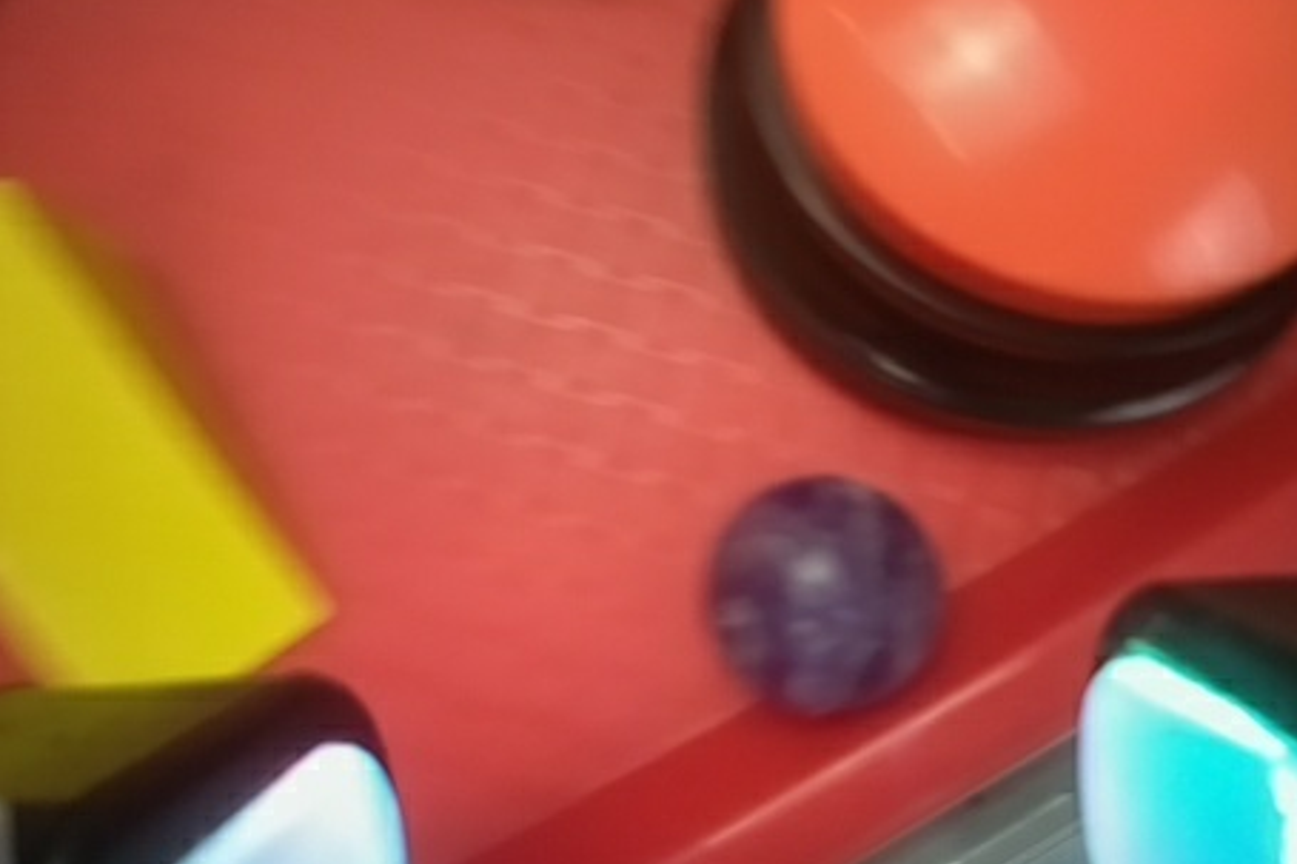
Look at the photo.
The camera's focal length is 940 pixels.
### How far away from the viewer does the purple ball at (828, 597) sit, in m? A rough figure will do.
About 0.10 m

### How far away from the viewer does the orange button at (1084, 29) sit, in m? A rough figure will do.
About 0.10 m

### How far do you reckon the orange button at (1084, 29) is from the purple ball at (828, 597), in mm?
About 66 mm

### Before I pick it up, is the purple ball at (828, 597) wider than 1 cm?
Yes

